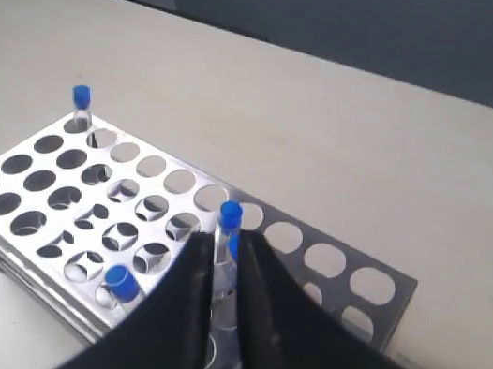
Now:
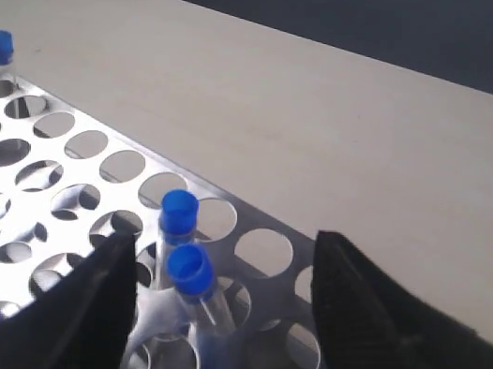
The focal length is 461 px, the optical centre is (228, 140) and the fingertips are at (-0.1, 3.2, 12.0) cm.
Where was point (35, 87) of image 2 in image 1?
[103, 122]
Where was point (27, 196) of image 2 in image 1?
[118, 205]
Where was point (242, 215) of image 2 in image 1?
[267, 214]
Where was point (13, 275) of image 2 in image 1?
[123, 259]
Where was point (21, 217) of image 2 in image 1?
[117, 221]
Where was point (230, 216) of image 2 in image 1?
[258, 214]
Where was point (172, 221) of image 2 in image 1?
[226, 221]
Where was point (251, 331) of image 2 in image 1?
[272, 278]
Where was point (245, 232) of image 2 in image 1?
[269, 224]
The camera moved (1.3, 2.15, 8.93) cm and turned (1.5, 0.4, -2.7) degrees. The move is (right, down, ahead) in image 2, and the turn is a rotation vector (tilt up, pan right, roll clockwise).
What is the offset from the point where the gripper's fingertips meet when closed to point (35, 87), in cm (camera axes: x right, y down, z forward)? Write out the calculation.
Same point in image 1: (103, 122)
Lens distortion: small
Without the rotation = (103, 122) rotated by (-1.5, -0.4, 2.7) degrees = (100, 128)
Shift in x = 100 - 35 = 65 px
Pixels from centre = 100 - 228 = -128 px
Depth = (focal length * move right - pixels from centre * move ahead) / shift = (461 * 1.3 - (-128) * 8.93) / 65 = (599.3 - (-1143.04)) / 65 = 1742.34 / 65 = 26.8 cm
Right of the camera = (x - centre x) * depth / focal length = (35 - 228) * 26.8 / 461 = -11.2 cm
Down from the camera = (y - centre y) * depth / focal length = (87 - 140) * 26.8 / 461 = -3.1 cm
Offset = (right, down, depth) - fingertips = (-11.2, -3.1, 26.8) - (-0.1, 3.2, 12.0) = (-11.1, -6.3, 14.8) cm
Would closing now pinch that exact spot? no
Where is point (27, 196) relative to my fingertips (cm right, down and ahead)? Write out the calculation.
Same point in image 1: (118, 205)
Lens distortion: small
Without the rotation = (118, 205) rotated by (-1.5, -0.4, 2.7) degrees = (111, 212)
Shift in x = 111 - 27 = 84 px
Pixels from centre = 111 - 228 = -117 px
Depth = (focal length * move right - pixels from centre * move ahead) / shift = (461 * 1.3 - (-117) * 8.93) / 84 = (599.3 - (-1044.81)) / 84 = 1644.11 / 84 = 19.6 cm
Right of the camera = (x - centre x) * depth / focal length = (27 - 228) * 19.6 / 461 = -8.5 cm
Down from the camera = (y - centre y) * depth / focal length = (196 - 140) * 19.6 / 461 = 2.4 cm
Offset = (right, down, depth) - fingertips = (-8.5, 2.4, 19.6) - (-0.1, 3.2, 12.0) = (-8.4, -0.8, 7.6) cm
Would closing now pinch that exact spot? no
